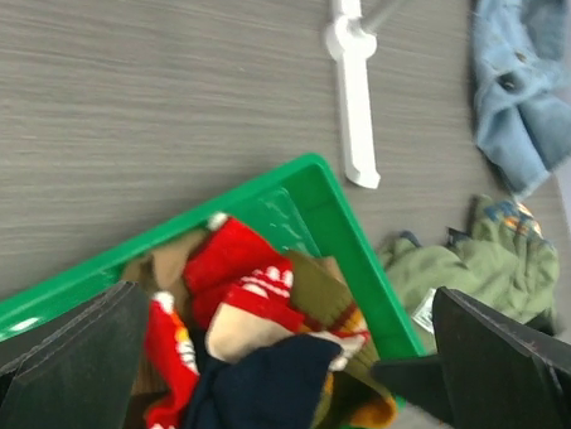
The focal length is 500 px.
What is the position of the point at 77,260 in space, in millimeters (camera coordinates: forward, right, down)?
(386, -161, 36)

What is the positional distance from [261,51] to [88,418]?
48.3cm

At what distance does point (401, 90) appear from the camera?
647 mm

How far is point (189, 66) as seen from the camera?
1.588 feet

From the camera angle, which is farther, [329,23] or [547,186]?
[547,186]

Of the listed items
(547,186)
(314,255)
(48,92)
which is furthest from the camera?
(547,186)

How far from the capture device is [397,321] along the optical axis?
0.468 meters

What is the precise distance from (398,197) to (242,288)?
29.1cm

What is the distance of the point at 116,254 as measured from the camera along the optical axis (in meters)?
0.342

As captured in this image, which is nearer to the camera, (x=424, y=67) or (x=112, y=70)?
(x=112, y=70)

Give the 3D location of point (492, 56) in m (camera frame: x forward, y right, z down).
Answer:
(0.730, 0.307, -0.235)

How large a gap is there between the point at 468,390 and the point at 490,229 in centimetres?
54.9

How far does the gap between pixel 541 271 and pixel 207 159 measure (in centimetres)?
42.8

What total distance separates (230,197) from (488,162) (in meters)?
0.467

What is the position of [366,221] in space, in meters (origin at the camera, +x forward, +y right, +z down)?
(0.557, 0.091, 0.008)

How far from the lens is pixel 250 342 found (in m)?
0.366

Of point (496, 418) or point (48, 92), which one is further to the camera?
point (48, 92)

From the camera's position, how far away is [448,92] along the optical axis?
701mm

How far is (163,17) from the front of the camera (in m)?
0.482

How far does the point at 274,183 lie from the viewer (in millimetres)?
428

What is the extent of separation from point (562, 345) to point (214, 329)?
28.8cm

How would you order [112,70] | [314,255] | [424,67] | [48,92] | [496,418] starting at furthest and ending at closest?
[424,67], [314,255], [112,70], [48,92], [496,418]

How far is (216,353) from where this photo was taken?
350mm
